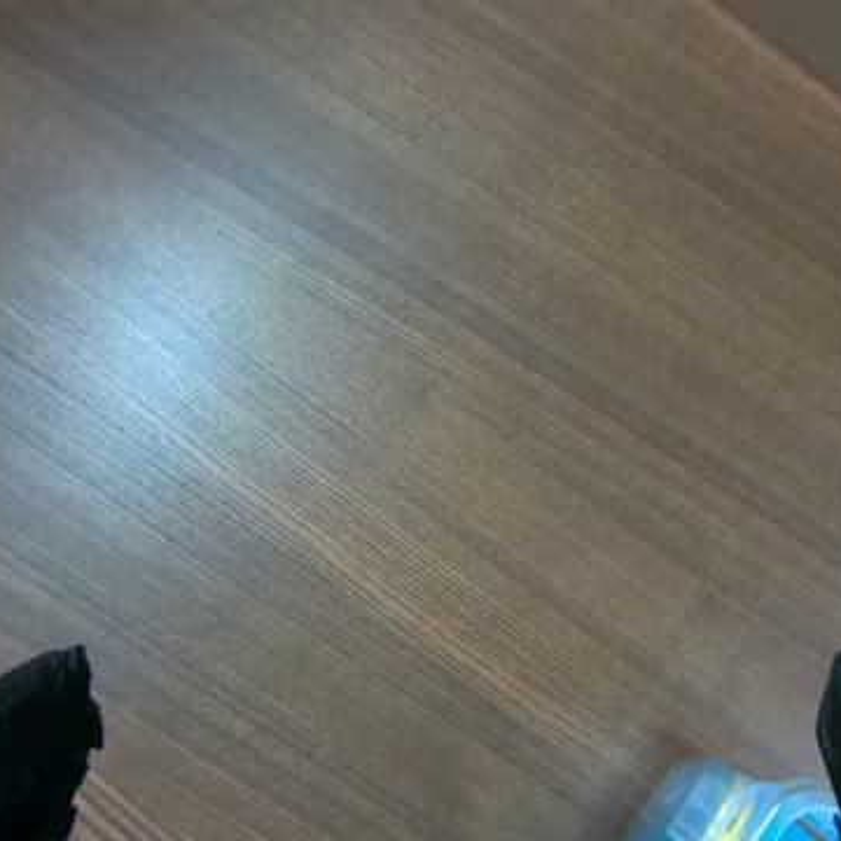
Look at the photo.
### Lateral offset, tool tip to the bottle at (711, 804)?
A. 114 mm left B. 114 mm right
B.

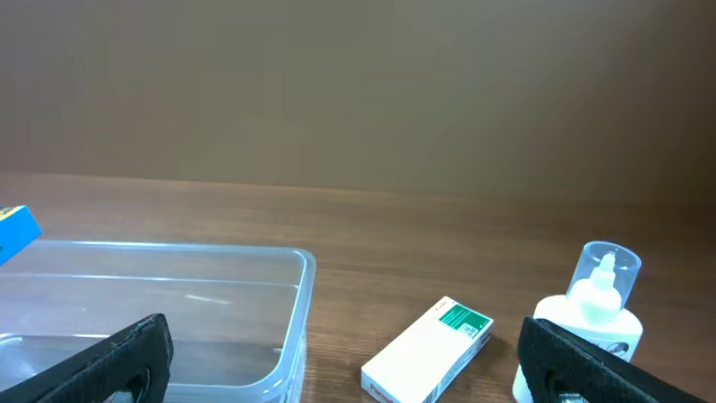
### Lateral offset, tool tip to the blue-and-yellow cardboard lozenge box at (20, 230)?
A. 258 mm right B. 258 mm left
B.

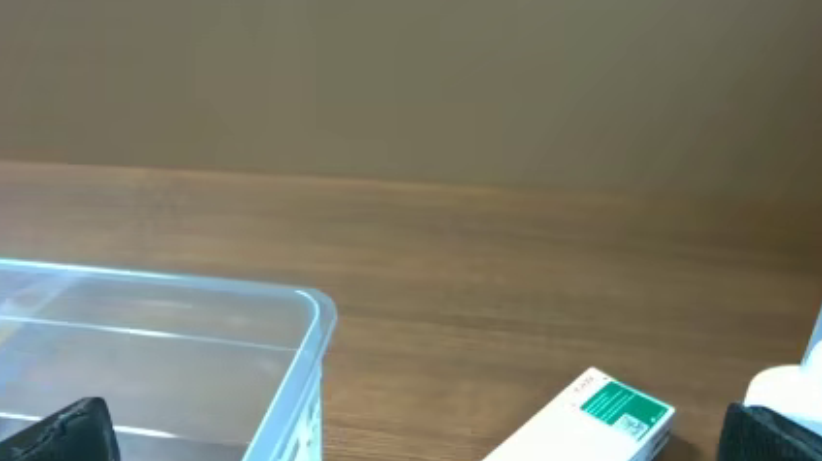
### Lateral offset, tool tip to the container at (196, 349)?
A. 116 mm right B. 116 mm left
B.

